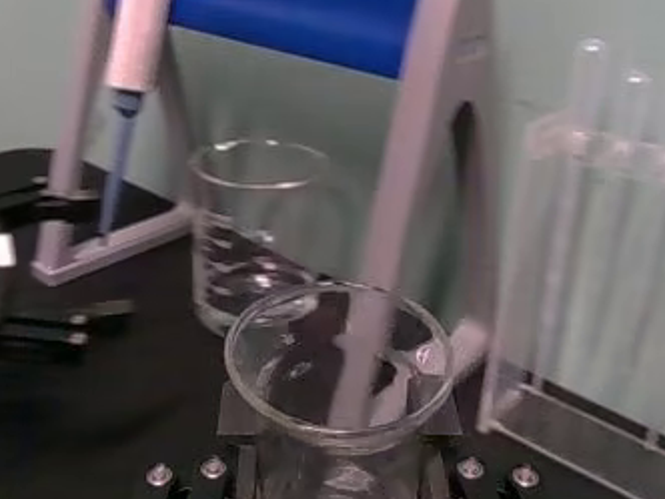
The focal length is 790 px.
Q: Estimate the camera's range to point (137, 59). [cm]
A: 48.5 centimeters.
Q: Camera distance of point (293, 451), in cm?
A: 14.7 centimeters.
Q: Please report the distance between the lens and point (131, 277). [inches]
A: 23.7 inches.
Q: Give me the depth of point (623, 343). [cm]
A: 48.0 centimeters.
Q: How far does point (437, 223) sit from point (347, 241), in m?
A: 0.088 meters.
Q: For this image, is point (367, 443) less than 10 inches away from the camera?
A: Yep.
